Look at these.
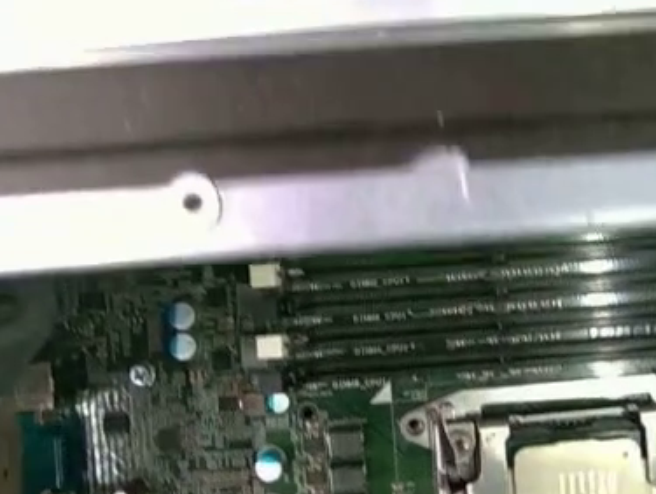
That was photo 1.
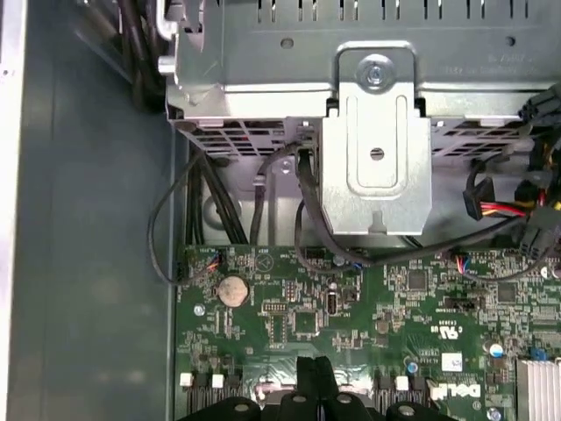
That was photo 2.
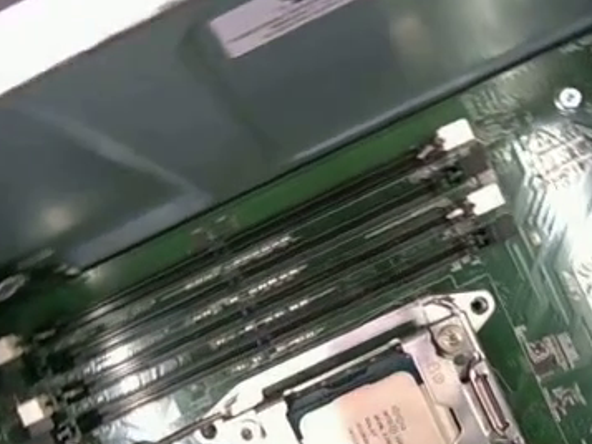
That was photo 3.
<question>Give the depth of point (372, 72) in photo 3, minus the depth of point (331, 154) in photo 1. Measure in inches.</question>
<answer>3.6</answer>
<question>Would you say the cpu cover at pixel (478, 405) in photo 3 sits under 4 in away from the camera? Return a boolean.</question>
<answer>false</answer>
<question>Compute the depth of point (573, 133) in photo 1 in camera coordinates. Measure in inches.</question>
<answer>2.5</answer>
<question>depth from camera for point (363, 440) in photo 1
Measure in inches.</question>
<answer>8.2</answer>
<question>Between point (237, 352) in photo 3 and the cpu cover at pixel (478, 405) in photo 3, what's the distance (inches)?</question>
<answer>3.0</answer>
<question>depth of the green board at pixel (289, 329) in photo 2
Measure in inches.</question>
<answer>9.2</answer>
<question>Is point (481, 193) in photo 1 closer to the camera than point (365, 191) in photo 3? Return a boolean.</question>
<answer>true</answer>
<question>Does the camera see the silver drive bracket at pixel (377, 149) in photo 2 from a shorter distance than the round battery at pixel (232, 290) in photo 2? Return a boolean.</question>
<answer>true</answer>
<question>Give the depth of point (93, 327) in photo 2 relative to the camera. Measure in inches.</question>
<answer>5.7</answer>
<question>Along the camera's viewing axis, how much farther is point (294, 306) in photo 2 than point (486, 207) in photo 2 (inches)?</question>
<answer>1.5</answer>
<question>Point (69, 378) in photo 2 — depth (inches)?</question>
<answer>5.1</answer>
